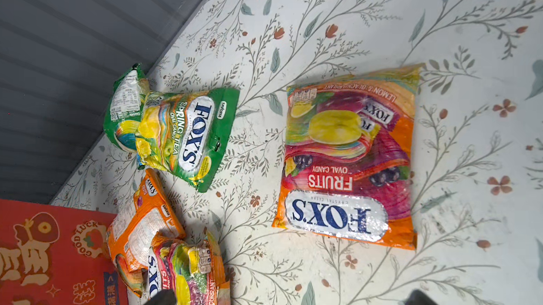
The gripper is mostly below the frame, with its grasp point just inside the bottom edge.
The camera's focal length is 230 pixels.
To reach the green packet @ (183,131), the hand has to go left.
In the pointing direction, the distance still to close between the jaws and the orange snack packet @ (148,216) is 22 centimetres.
Along the tool axis, the green packet @ (183,131) sits beyond the tool tip by 24 centimetres.
